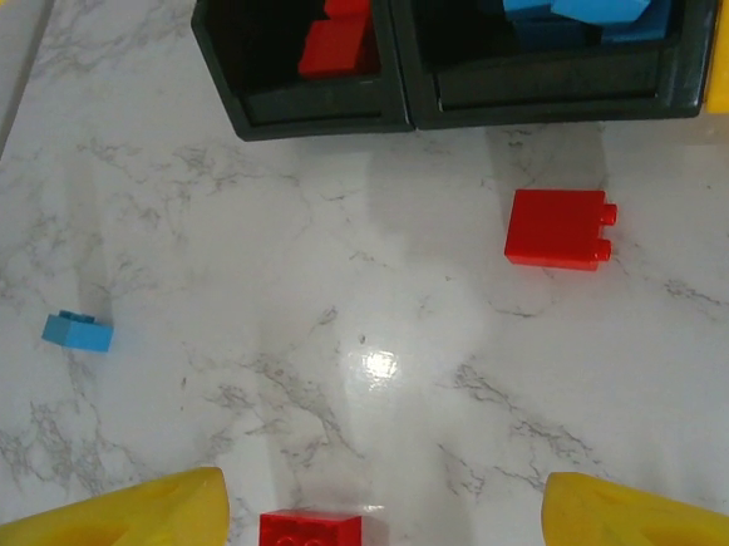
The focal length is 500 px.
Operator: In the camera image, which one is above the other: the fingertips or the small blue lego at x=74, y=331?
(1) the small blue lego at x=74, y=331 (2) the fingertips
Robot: 1
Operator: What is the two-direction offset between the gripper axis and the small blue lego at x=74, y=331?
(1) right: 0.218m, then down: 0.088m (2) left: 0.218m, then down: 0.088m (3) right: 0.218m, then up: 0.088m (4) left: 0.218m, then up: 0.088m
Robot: 2
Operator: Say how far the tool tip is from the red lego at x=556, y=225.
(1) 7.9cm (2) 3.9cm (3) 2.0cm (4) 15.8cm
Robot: 4
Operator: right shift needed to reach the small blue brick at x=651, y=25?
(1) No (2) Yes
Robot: 2
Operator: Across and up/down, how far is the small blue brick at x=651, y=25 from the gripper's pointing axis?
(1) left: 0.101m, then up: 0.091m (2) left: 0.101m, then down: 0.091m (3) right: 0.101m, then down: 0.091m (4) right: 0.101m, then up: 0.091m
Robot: 4
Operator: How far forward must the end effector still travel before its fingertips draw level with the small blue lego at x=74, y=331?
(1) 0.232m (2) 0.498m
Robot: 1
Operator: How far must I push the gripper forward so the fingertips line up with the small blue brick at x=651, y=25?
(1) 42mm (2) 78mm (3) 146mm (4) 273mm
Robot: 3
